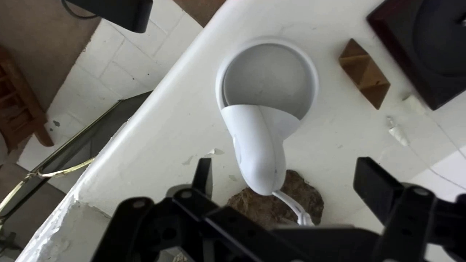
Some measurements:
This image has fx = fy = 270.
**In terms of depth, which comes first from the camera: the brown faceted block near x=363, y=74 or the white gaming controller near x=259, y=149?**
the white gaming controller

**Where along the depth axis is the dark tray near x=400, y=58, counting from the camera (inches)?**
9.2 inches

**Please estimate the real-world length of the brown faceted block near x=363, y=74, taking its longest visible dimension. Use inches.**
2.3 inches

